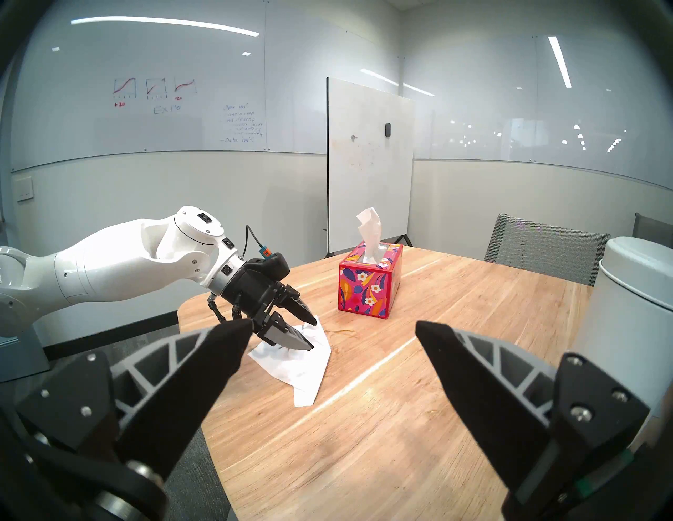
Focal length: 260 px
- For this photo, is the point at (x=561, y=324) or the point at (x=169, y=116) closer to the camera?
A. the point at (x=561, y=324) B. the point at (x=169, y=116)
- A
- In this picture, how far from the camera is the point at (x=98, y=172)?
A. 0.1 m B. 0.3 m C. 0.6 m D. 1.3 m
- D
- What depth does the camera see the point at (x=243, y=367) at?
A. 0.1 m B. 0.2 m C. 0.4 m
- C
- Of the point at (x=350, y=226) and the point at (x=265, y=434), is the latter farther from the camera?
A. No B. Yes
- A
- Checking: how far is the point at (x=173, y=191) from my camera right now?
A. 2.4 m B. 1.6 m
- B
